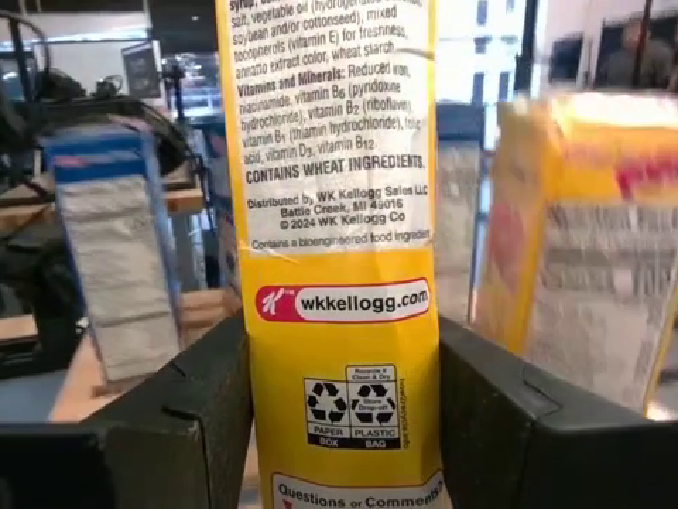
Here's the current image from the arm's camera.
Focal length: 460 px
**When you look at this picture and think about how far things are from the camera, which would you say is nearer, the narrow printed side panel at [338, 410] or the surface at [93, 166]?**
narrow printed side panel at [338, 410]

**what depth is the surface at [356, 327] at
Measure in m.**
0.078

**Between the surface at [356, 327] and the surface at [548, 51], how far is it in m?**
4.698

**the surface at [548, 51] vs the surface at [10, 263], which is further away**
surface at [548, 51]

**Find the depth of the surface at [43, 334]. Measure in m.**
0.520

